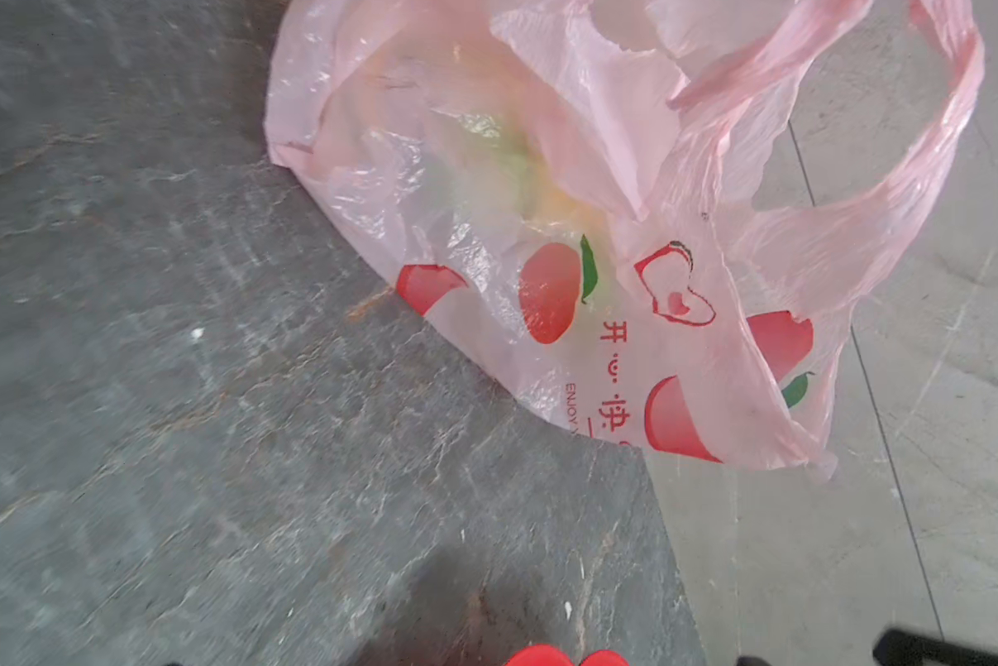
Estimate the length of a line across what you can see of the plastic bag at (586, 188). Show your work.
Real span ≈ 25.6 cm
Edges: (307, 188), (940, 188)
Apparent span = 940 − 307 = 633 px
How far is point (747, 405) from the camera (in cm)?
28.1
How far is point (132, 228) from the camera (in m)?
0.22
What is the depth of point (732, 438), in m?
0.30
